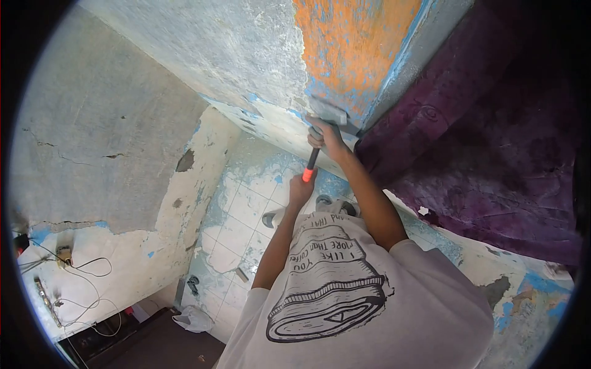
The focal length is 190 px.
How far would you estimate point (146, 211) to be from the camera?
0.848m

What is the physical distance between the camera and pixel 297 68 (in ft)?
1.042

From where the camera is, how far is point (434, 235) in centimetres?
142.0

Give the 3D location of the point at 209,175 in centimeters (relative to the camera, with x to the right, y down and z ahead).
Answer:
(-72.8, -12.4, 141.5)

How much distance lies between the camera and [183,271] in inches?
60.36

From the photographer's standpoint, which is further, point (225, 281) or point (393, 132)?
point (225, 281)

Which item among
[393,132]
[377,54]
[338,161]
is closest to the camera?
[377,54]

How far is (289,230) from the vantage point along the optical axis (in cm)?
52.3

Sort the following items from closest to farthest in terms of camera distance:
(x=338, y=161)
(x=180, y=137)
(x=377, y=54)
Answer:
(x=377, y=54)
(x=338, y=161)
(x=180, y=137)

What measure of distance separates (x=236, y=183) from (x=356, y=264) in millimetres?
1485

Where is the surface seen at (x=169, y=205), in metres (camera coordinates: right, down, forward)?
(-0.881, 0.100, 1.071)

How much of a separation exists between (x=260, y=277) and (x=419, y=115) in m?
0.453

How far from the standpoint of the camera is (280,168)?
1589mm

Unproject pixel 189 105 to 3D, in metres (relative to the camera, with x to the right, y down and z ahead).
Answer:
(-0.623, -0.484, 0.864)

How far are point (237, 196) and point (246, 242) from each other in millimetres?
422

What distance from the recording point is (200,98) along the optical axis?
3.006ft

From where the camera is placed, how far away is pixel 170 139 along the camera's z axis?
33.97 inches

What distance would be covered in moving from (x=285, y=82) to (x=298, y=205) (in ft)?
1.113

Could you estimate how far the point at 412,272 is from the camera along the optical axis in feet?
0.763

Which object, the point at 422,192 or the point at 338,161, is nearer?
the point at 338,161

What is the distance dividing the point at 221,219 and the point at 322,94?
5.051 ft

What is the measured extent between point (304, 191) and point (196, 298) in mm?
1914
